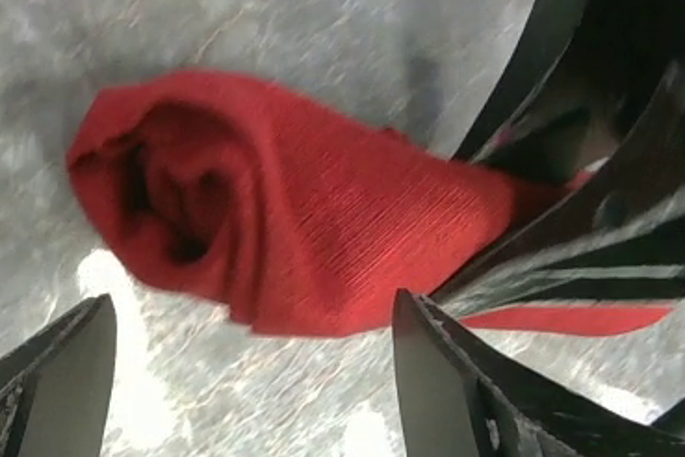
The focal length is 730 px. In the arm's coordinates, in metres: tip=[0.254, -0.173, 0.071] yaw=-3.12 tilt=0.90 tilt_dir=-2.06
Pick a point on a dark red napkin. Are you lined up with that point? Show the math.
Dark red napkin: at (236, 192)
Going straight down, the gripper lands at: (179, 283)
Gap right in the picture ≈ 0.007 m
Gap up in the picture ≈ 0.023 m
Picture right, in the arm's axes = (cos(yaw), sin(yaw)) = (cos(-3.12), sin(-3.12)) = (-1.000, -0.022)
Picture up, in the arm's axes = (-sin(yaw), cos(yaw)) = (0.022, -1.000)
Move = gap right · picture right + gap up · picture up = 0.007 · (-1.000, -0.022) + 0.023 · (0.022, -1.000) = (-0.006, -0.023) m
Goal = tip + move = (0.254, -0.173) + (-0.006, -0.023) = (0.248, -0.196) m
Length of the move = √((-0.006)² + (-0.023)²) = 0.024 m
Lined up (within 0.02 m)? 0.024 ≥ 0.02, so no
